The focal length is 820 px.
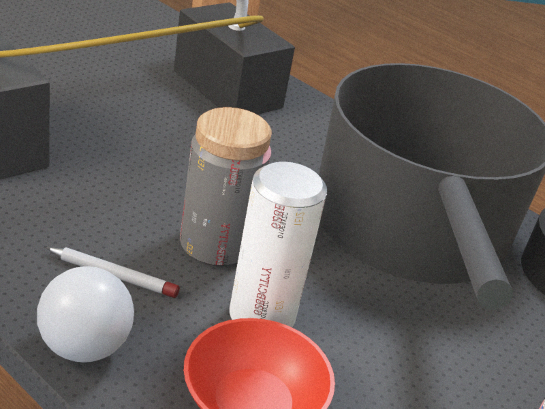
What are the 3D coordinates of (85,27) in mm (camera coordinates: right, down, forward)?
(-233, -221, 1019)

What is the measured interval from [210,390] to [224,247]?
13.9cm

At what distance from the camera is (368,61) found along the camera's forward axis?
9.570 feet

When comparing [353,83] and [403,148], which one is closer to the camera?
[353,83]

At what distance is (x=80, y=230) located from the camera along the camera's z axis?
27.61 inches

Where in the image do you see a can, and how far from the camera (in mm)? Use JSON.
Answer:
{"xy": [277, 242], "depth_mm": 572}

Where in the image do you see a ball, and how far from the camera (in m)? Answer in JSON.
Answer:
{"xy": [85, 314], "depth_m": 0.543}

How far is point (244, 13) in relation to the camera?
0.890 metres

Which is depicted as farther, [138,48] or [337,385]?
[138,48]

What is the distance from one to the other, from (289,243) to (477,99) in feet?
1.097

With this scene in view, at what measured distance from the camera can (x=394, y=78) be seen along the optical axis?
811mm

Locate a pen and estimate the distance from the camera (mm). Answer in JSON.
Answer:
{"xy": [118, 271], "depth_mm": 653}

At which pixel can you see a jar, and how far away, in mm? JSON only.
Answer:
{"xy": [221, 183], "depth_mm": 636}

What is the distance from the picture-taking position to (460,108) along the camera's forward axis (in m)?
0.826

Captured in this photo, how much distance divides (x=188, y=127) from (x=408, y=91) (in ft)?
0.763

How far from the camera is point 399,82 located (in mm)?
817

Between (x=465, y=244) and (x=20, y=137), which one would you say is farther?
(x=20, y=137)

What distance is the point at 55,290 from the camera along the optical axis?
1.814 feet

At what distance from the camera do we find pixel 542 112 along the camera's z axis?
9.234ft

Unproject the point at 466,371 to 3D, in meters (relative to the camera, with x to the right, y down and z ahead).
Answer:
(0.152, 0.131, 0.638)

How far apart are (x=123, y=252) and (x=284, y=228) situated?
7.19 inches
